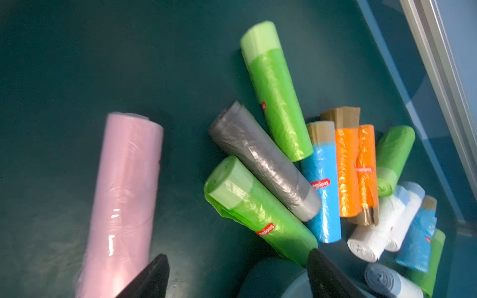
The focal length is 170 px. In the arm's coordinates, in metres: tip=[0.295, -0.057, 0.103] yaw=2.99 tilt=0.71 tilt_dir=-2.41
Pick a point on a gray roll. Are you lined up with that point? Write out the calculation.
Gray roll: pixel (236, 131)
Going straight down, the gripper lands at: (194, 215)
Error right in the image ≈ 0.026 m
Error up in the image ≈ 0.077 m
Image right, in the arm's axes = (cos(yaw), sin(yaw)) = (cos(2.99), sin(2.99)) = (-0.989, 0.151)
Image up, in the arm's axes = (-sin(yaw), cos(yaw)) = (-0.151, -0.989)
Move = error right × image right + error up × image up = 0.026 × (-0.989, 0.151) + 0.077 × (-0.151, -0.989) = (-0.037, -0.072) m
Goal = tip + move = (0.295, -0.057) + (-0.037, -0.072) = (0.258, -0.129) m
Length of the move = √((-0.037)² + (-0.072)²) = 0.081 m
Lined up (within 0.02 m)? 0.081 ≥ 0.02, so no
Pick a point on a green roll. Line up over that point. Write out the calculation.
Green roll: pixel (262, 53)
Going straight down, the gripper lands at: (194, 215)
Error right in the image ≈ 0.060 m
Error up in the image ≈ 0.159 m
Image right, in the arm's axes = (cos(yaw), sin(yaw)) = (cos(2.99), sin(2.99)) = (-0.989, 0.151)
Image up, in the arm's axes = (-sin(yaw), cos(yaw)) = (-0.151, -0.989)
Move = error right × image right + error up × image up = 0.060 × (-0.989, 0.151) + 0.159 × (-0.151, -0.989) = (-0.083, -0.148) m
Goal = tip + move = (0.295, -0.057) + (-0.083, -0.148) = (0.212, -0.205) m
Length of the move = √((-0.083)² + (-0.148)²) = 0.170 m
Already lined up (within 0.02 m)? 0.170 ≥ 0.02, so no
